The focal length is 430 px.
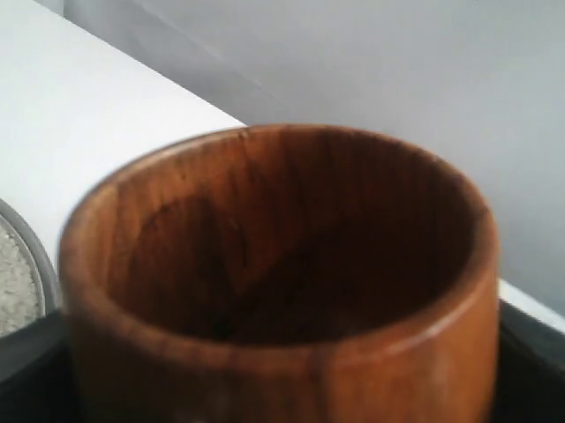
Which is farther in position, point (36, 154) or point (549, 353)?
point (36, 154)

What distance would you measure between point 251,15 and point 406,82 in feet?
0.644

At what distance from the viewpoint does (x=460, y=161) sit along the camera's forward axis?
1.579 feet

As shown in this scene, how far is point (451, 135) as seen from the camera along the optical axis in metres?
0.471

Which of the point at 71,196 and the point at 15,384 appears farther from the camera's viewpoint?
the point at 71,196

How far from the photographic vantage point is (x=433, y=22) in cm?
42.6

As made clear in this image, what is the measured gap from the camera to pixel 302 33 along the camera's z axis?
0.493 meters

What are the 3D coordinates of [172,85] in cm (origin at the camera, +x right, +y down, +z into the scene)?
(-11.0, -11.0, 44.1)

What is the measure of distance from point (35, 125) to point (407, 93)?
1.166 feet

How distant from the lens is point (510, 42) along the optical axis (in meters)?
0.406

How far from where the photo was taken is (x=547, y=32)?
1.280 ft

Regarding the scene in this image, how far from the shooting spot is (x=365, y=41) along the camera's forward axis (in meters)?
0.465

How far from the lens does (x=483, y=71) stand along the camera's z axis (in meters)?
0.428

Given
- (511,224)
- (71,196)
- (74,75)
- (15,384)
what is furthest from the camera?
(511,224)

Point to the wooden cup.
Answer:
[282,265]

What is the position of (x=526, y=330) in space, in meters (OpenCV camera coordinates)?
(0.044, 0.025, 0.079)

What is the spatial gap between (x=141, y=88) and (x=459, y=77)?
1.029 feet

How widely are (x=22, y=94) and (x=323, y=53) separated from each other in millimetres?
301
